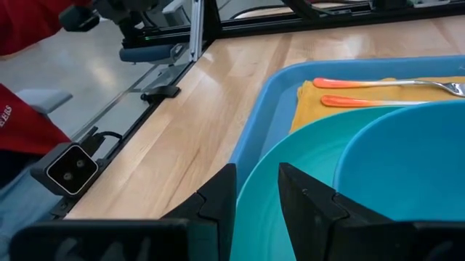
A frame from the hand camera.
For the fingertips to be even with the blue bowl at (399,175), the arm must advance 3.0 centimeters.
The lateral move that lines the hand up with the fork at (322,83) is 10.5 centimeters right.
The arm's lateral step to align the jaws with the blue bowl at (399,175) is 9.3 centimeters right.
Ignoring sideways offset, the fork at (322,83) is ahead of the fingertips along the gripper's pointing direction by 21.4 centimeters.
From the wrist cam's viewpoint, getting the tool on the blue bowl at (399,175) means going down.
